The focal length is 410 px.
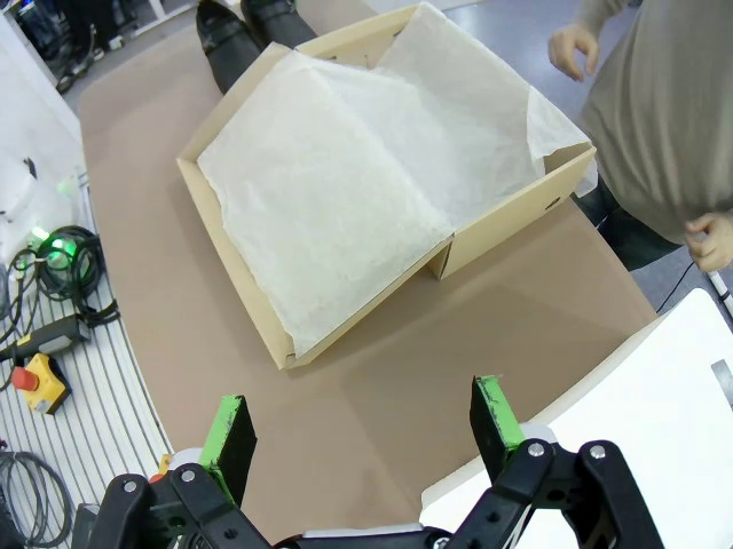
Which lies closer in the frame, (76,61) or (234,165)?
(234,165)

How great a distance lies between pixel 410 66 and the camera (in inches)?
20.79

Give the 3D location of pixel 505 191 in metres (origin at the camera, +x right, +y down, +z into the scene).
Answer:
(0.176, -0.116, 0.496)

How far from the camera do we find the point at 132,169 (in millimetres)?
570

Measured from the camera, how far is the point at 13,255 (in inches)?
23.07

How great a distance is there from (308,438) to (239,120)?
1.341 feet

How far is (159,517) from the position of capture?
0.285 feet

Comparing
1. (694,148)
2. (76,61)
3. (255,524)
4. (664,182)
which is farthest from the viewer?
(76,61)

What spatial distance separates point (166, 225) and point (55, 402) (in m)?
0.39

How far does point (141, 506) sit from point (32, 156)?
6.665 ft

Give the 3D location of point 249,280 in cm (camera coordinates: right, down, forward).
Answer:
(-13.6, -0.2, 46.5)

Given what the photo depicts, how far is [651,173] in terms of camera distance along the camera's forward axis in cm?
54.3

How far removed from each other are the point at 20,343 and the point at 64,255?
0.19m

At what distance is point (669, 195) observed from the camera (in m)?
0.53

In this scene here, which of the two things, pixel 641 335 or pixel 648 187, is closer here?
pixel 641 335

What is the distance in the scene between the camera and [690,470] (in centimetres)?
31.0

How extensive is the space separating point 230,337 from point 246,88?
319 millimetres

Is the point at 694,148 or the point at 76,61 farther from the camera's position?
the point at 76,61

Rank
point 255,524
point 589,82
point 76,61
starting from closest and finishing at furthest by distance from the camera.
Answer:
point 255,524 < point 589,82 < point 76,61

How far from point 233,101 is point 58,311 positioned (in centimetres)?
51.4

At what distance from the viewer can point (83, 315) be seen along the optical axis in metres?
0.61

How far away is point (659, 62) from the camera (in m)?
0.41

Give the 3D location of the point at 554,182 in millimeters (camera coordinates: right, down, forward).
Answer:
(205, -110, 412)
